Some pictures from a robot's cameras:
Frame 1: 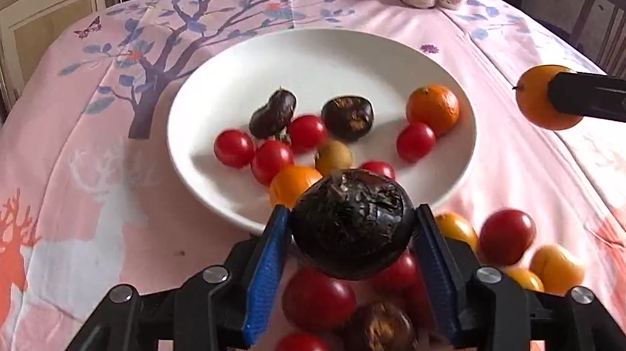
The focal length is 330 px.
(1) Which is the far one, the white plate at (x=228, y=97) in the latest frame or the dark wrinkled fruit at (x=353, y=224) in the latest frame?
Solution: white plate
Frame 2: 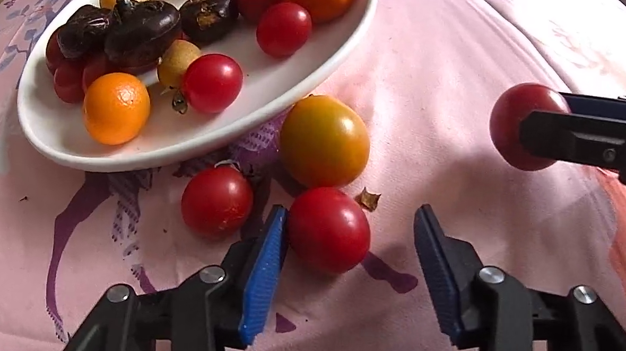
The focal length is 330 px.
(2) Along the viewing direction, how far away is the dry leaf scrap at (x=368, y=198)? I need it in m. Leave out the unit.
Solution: 0.140
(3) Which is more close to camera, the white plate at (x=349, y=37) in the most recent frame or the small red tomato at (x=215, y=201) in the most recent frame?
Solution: small red tomato
